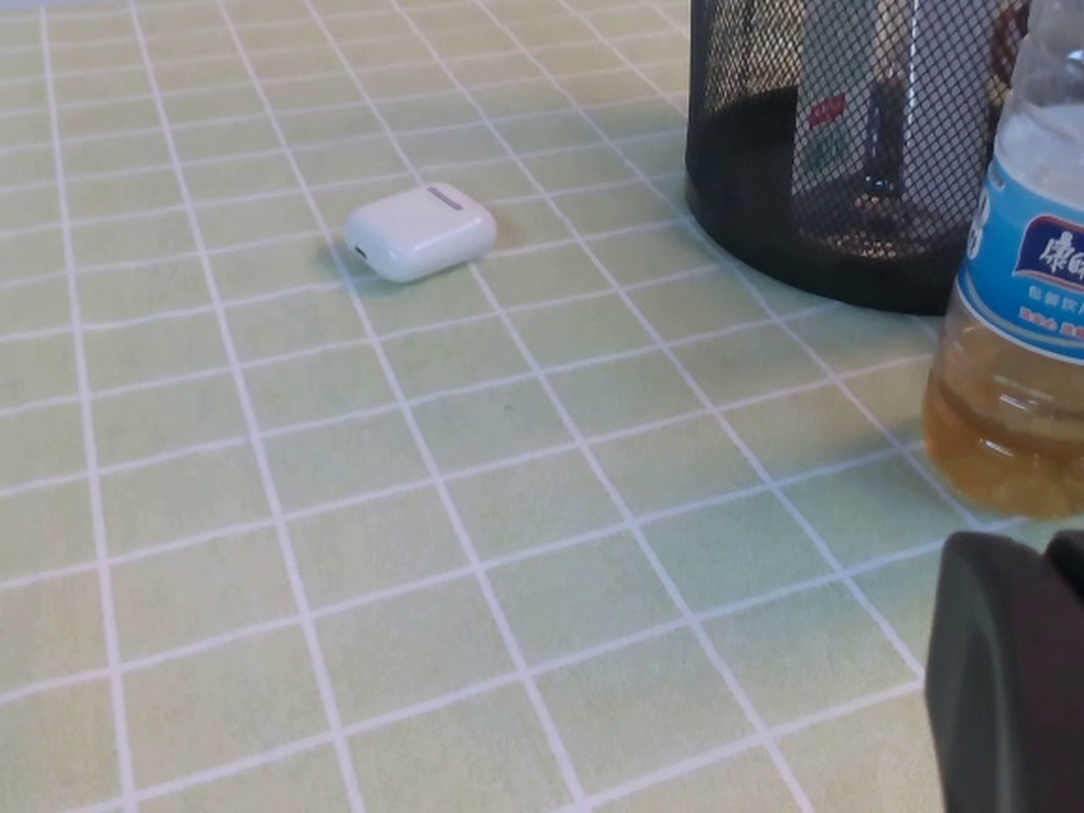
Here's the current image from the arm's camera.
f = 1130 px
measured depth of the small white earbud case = 0.437 metres
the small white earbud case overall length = 0.054 metres
